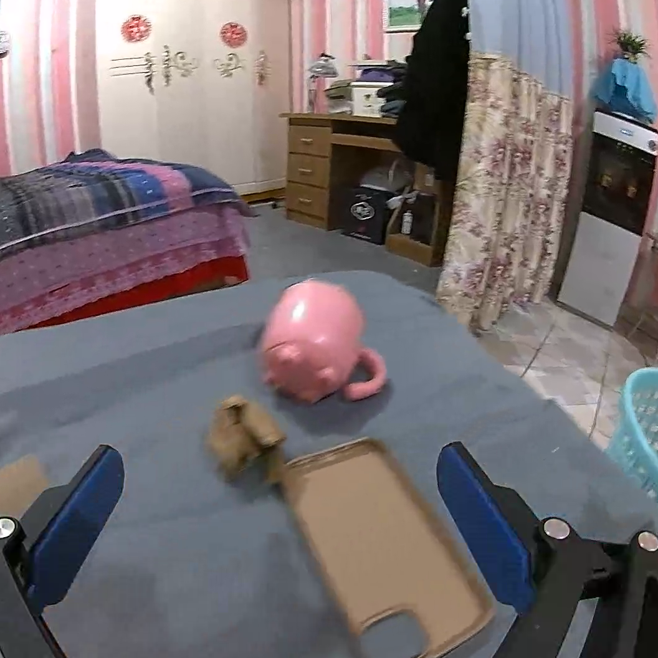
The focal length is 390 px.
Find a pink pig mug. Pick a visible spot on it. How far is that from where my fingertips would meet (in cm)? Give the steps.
Where the fingertips would meet: pixel (277, 441), depth ≈ 13.1 cm
Pink pig mug: pixel (310, 345), depth ≈ 26.6 cm
Forward = object depth - fingertip depth = 26.6 - 13.1 = 13.5 cm
Right of the fingertips ≈ 2.3 cm
Down from the fingertips ≈ -3.2 cm
Straight-line distance = sqrt(forward^2 + right^2 + down^2) = sqrt(13.5^2 + 2.3^2 + (-3.2)^2) = 14.1 cm
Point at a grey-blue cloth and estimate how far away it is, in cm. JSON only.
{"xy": [200, 624], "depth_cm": 15.2}
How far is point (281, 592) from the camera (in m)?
0.169
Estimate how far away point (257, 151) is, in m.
2.757
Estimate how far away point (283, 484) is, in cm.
22.4
